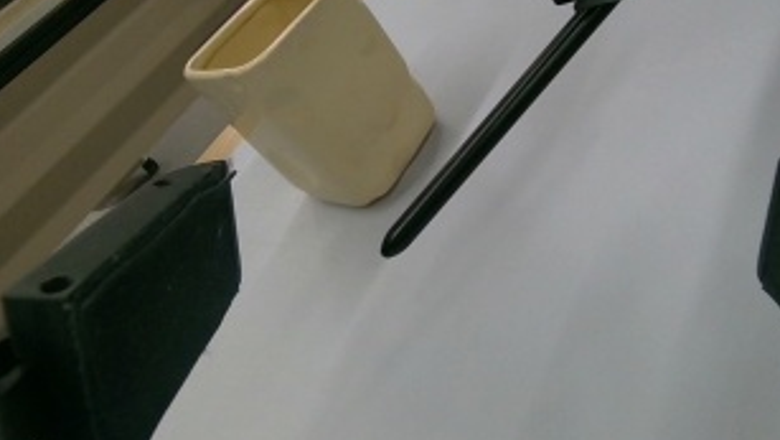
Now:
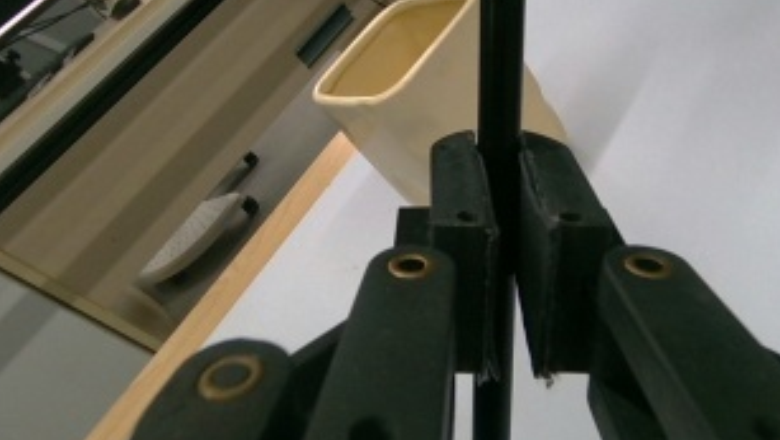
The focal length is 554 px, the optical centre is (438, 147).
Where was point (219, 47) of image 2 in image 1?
[111, 45]
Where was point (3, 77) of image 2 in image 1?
out of view
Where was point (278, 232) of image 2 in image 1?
hidden
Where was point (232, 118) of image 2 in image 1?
[126, 120]
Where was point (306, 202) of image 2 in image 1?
hidden
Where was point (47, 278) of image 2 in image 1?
out of view
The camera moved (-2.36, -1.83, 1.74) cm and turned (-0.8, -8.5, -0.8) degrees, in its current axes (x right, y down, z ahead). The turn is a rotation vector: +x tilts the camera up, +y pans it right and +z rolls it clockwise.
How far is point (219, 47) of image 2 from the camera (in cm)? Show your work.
In image 1: (111, 45)
Lens distortion: small
Corrected for the turn = (111, 45) rotated by (0.8, 8.5, 0.8) degrees = (214, 41)
Parallax in y = 41 - 47 = -6 px, too small to triangulate
Depth by eye ≈ 139.8 cm
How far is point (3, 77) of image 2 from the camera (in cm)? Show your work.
In image 1: out of view, so can't triangulate
Depth by eye ≈ 154.3 cm
